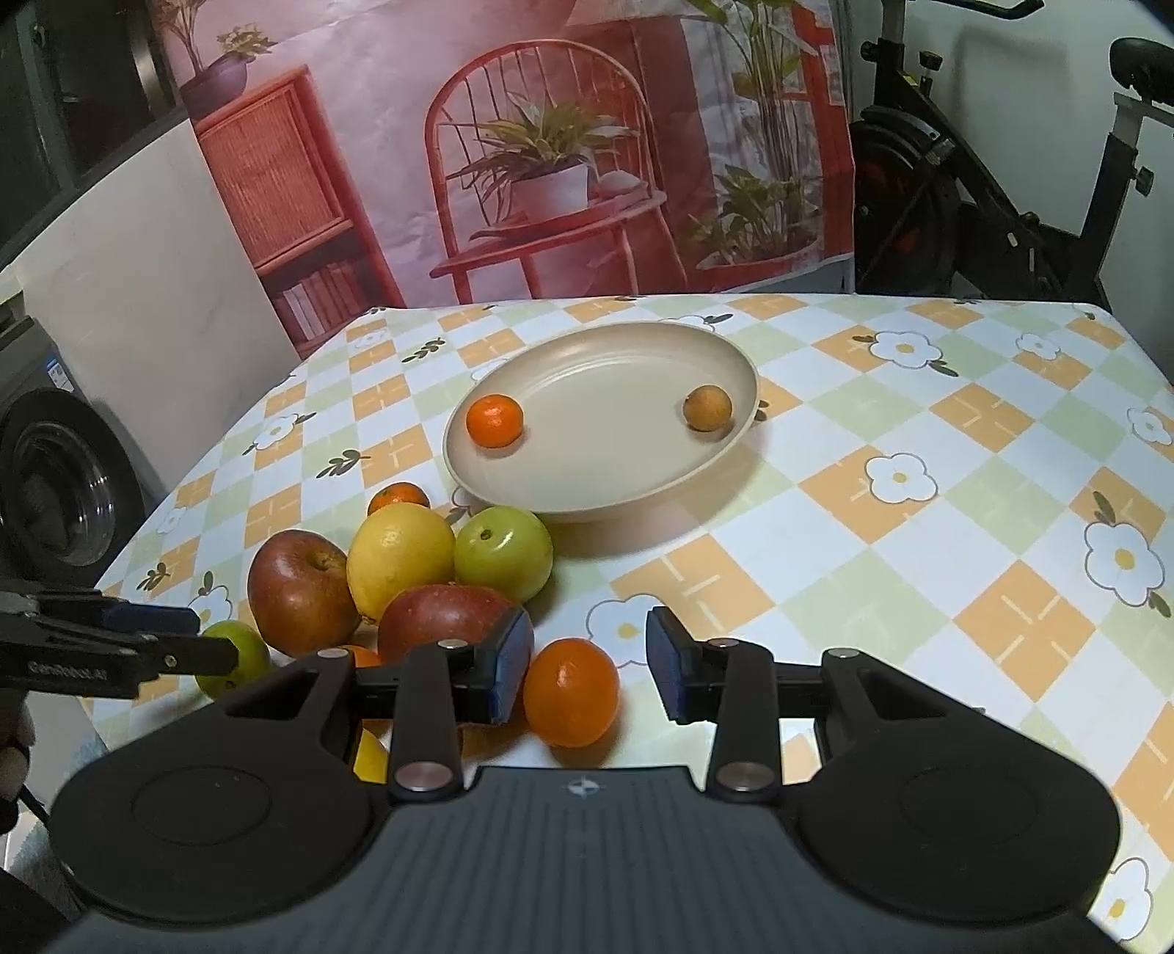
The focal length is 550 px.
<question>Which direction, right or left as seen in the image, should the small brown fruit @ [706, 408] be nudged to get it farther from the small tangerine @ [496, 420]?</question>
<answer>right</answer>
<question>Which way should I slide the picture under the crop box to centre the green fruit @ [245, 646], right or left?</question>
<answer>right</answer>
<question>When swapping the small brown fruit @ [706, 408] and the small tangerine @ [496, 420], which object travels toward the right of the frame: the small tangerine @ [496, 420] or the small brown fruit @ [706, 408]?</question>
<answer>the small tangerine</answer>
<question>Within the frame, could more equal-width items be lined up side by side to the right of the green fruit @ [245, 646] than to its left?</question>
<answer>yes</answer>
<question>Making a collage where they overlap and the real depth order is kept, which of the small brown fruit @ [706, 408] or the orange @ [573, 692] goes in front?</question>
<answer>the orange</answer>
